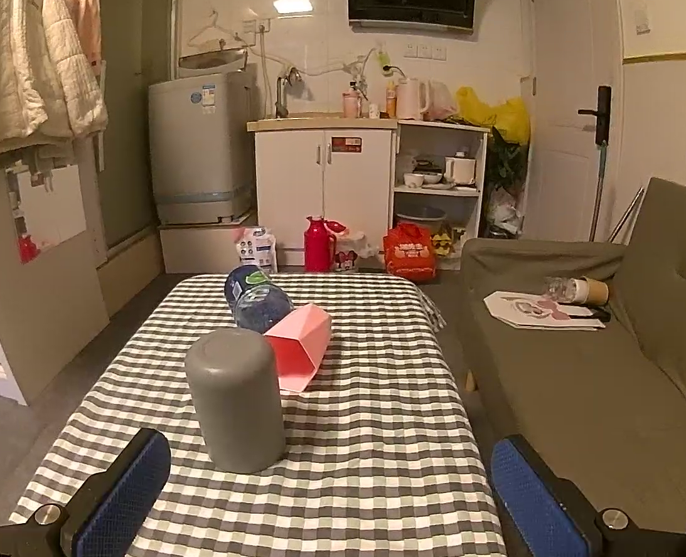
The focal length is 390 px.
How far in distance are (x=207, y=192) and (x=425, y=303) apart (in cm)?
159.0

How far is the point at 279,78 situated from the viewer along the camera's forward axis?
2.091 meters

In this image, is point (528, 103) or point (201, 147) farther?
point (528, 103)

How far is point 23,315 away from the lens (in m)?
0.982

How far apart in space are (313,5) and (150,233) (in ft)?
5.487

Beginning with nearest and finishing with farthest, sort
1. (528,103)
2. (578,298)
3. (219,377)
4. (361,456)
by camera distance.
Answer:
(219,377) → (361,456) → (578,298) → (528,103)

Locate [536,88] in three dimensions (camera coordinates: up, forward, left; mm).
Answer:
(1130, 1852, -1112)

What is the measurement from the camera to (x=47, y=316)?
43.72 inches

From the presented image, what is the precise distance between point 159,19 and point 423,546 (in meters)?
2.663

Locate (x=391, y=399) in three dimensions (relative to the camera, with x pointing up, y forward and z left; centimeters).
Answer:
(-11.8, 36.4, -4.8)

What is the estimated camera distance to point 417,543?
0.217 metres

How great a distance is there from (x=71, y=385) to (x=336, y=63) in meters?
2.147

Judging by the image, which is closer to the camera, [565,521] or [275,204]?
[565,521]

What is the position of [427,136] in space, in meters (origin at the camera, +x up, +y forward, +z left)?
(0.787, 1.995, -0.460)

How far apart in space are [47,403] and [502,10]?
3015 millimetres

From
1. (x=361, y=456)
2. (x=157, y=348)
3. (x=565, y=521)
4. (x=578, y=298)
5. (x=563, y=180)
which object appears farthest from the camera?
(x=563, y=180)

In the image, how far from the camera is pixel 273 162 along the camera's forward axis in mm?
1936

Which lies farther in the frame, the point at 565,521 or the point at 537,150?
the point at 537,150

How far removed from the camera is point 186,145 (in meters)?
1.799

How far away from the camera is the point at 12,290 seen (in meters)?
0.930

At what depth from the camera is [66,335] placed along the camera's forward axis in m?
1.216

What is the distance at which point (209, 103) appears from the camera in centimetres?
170.7

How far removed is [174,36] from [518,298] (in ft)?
8.046
